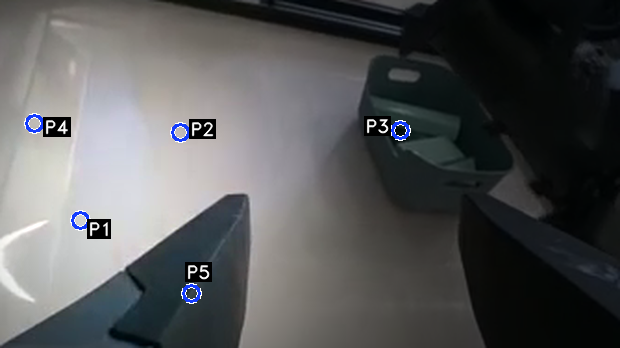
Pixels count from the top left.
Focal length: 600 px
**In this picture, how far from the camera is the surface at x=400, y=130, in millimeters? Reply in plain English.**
By my estimate, the surface at x=400, y=130 is 559 mm from the camera.

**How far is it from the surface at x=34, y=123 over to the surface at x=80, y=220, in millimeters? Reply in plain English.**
The distance separating the surface at x=34, y=123 and the surface at x=80, y=220 is roughly 100 mm.

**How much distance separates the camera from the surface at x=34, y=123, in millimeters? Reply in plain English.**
Looking through the camera, the surface at x=34, y=123 is about 444 mm away.

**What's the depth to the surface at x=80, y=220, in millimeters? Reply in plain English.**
From where the picture was taken, the surface at x=80, y=220 is about 396 mm away.

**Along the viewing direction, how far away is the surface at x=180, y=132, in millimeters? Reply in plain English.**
The distance between the camera and the surface at x=180, y=132 comes out to 486 mm.

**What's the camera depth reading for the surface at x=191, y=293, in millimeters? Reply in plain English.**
The distance from the camera to the surface at x=191, y=293 is 69 mm.

